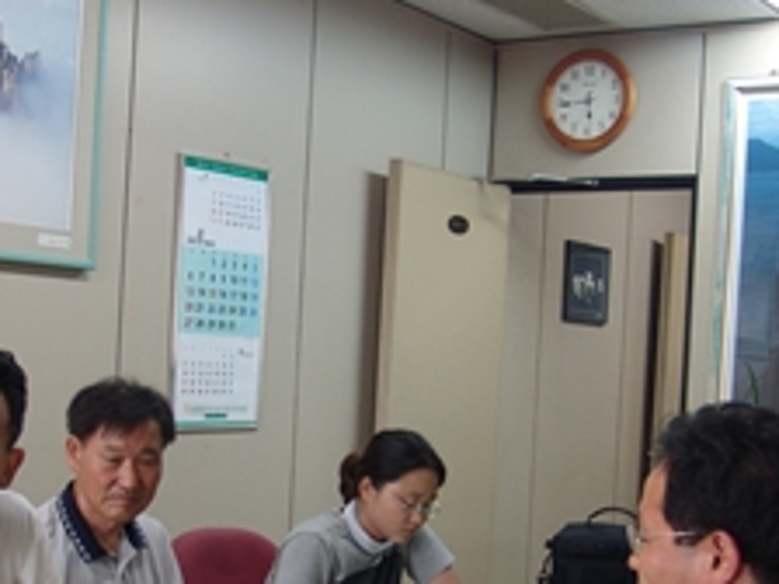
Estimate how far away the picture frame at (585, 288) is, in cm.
585.9
